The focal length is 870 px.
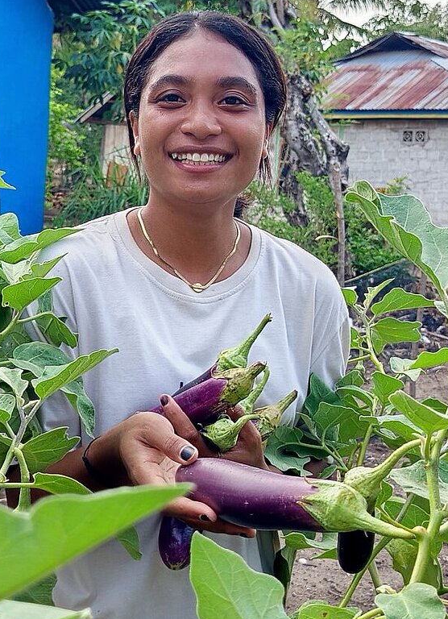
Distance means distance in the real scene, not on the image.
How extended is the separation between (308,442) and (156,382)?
9.2 inches

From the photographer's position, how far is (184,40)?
1299mm

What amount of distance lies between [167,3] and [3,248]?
915cm

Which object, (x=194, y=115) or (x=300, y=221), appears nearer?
(x=194, y=115)

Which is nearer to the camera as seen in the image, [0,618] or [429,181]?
[0,618]

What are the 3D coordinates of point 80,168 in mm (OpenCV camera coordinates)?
(-1428, -1403, 8631)

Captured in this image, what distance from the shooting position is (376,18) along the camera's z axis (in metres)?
24.4

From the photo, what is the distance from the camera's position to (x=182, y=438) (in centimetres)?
96

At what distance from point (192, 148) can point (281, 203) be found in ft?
19.0

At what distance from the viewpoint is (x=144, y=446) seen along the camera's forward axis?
3.17 ft

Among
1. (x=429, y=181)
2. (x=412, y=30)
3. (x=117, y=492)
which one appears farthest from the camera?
(x=412, y=30)

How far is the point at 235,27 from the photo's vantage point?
134 centimetres

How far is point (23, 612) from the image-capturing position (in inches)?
13.0

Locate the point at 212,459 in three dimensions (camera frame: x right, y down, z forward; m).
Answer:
(-0.01, 0.15, 0.89)

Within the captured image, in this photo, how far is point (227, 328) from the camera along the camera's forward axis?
1.32m

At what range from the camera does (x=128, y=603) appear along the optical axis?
4.01ft

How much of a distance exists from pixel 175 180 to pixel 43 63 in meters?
5.75

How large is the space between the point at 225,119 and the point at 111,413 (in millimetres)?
451

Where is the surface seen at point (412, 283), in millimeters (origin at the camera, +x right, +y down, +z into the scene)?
(1729, -240, 8012)

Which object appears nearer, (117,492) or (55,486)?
(117,492)

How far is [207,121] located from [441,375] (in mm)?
5414

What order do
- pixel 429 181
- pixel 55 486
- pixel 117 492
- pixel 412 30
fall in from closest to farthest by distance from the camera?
1. pixel 117 492
2. pixel 55 486
3. pixel 429 181
4. pixel 412 30

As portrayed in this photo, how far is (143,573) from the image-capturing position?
123cm
